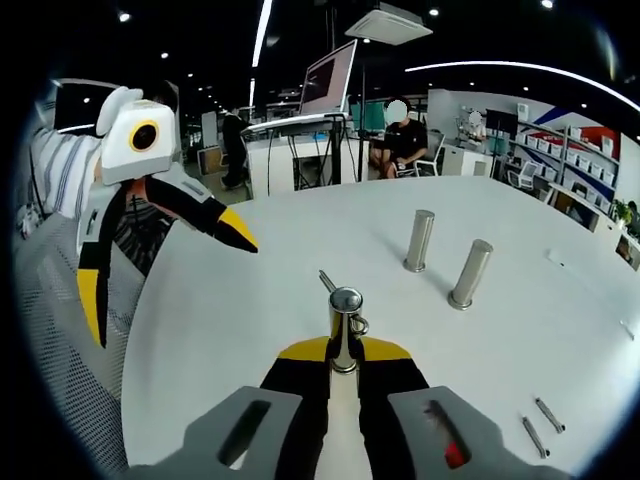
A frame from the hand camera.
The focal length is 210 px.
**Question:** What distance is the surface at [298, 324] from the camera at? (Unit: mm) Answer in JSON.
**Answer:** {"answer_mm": 161}

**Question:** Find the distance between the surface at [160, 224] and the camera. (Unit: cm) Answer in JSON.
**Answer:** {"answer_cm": 56.6}

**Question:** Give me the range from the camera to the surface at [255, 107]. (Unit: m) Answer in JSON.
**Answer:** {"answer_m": 4.086}

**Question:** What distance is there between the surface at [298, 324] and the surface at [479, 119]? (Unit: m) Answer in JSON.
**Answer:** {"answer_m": 5.084}

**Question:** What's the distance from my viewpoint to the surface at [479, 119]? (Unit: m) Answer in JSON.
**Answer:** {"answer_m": 3.105}

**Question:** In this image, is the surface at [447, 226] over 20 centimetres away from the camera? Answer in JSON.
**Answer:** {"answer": true}

